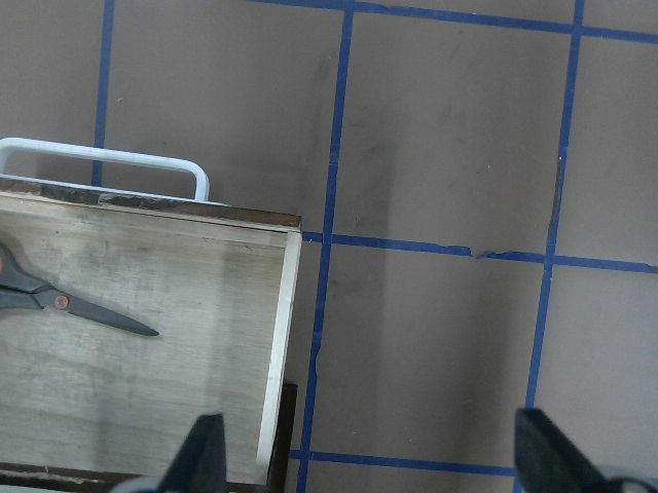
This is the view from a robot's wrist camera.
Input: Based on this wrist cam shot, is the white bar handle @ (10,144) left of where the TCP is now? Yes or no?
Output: yes
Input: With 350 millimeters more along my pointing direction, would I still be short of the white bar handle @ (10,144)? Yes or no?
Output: no
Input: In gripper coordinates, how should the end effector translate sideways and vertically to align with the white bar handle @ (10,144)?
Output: left: 253 millimeters, then up: 115 millimeters
